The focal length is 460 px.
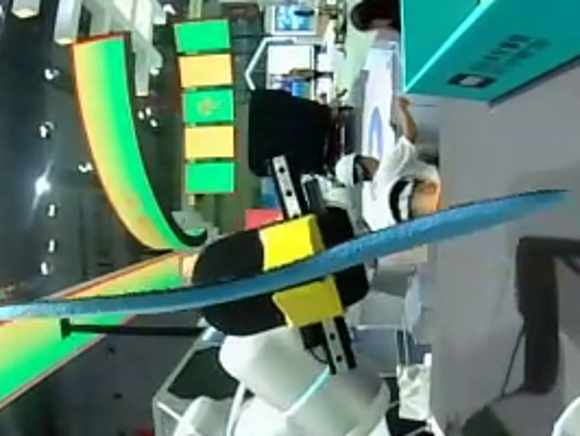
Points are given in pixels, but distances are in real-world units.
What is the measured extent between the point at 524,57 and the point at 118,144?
24.909 feet

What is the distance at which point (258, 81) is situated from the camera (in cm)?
784.1

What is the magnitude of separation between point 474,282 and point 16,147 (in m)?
7.152

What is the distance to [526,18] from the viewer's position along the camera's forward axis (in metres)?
0.350

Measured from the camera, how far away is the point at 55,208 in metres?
7.103

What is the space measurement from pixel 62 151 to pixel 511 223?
26.041 ft

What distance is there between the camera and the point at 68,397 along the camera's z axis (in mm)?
6931

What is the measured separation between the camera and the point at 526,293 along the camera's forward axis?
1.758 feet

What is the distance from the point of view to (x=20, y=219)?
630.6 centimetres

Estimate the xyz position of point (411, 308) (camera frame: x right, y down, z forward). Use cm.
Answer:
(81.9, 60.2, 301.9)

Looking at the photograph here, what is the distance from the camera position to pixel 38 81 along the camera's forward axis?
6.468 metres

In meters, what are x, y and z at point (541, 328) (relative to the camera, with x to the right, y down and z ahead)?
(0.303, 0.124, 0.487)

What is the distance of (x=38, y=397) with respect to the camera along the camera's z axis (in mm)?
6342

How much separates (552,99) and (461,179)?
34.1 cm

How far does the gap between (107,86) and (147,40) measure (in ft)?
5.235

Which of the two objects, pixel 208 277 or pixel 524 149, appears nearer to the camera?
pixel 208 277

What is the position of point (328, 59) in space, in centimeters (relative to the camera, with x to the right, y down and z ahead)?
(61.0, -271.9, 758.7)

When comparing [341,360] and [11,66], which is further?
[11,66]

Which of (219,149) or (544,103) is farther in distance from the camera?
(219,149)

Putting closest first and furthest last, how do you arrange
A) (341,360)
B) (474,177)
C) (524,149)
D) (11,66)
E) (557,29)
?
1. (341,360)
2. (557,29)
3. (524,149)
4. (474,177)
5. (11,66)

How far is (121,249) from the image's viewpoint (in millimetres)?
8400

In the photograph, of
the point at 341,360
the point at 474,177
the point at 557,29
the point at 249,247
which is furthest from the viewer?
the point at 474,177

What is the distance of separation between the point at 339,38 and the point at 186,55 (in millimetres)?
2667
